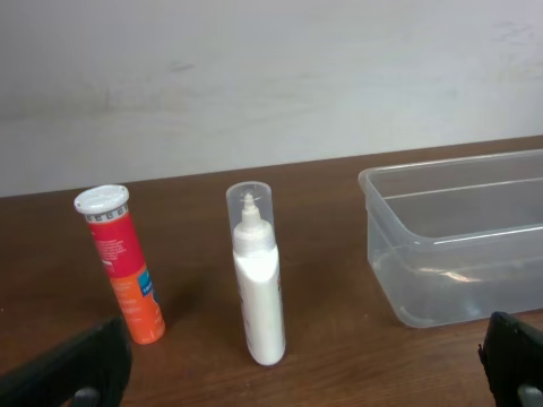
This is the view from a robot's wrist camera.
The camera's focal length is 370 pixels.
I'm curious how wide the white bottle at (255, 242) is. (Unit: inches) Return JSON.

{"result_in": 1.1}

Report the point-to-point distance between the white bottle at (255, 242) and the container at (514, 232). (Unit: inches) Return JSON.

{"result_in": 7.4}

